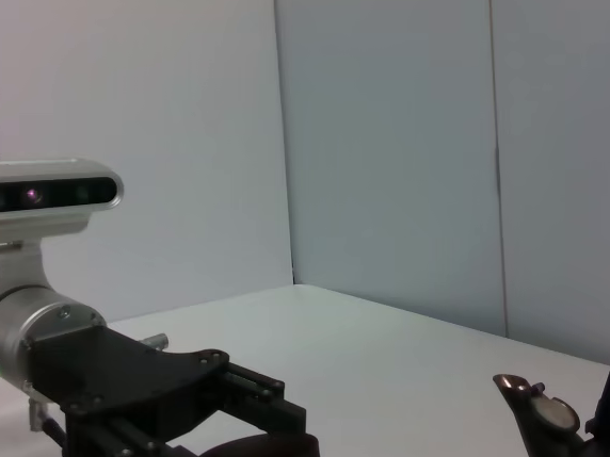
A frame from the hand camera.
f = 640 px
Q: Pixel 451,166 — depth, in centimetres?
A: 74.2 cm.
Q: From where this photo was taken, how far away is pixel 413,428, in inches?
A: Somewhere near 19.4 in.
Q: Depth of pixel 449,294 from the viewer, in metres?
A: Around 0.778 m.
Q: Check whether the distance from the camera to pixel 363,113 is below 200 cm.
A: Yes
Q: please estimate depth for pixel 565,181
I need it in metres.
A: Estimated at 0.630 m.
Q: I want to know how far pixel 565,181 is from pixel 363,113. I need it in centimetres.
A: That's roughly 29.7 cm.
